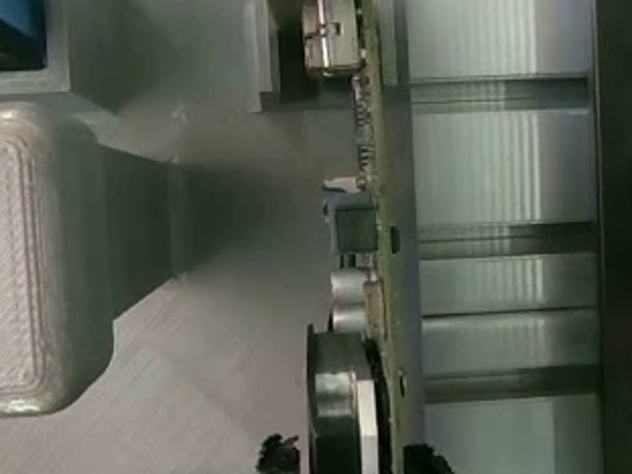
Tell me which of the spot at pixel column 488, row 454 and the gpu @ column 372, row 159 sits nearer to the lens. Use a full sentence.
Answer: Of the spot at pixel column 488, row 454 and the gpu @ column 372, row 159, the one in front from the camera's view is the gpu @ column 372, row 159.
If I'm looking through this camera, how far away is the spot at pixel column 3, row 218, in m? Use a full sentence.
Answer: In camera coordinates, the spot at pixel column 3, row 218 has a depth of 0.069 m.
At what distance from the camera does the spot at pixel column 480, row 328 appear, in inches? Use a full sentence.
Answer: Looking through the camera, the spot at pixel column 480, row 328 is about 8.7 in away.
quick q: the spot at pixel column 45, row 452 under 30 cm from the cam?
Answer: Yes.
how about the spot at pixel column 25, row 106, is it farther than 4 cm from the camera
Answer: Yes.
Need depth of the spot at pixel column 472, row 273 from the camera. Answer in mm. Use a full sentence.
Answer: The spot at pixel column 472, row 273 sits 221 mm from the camera.
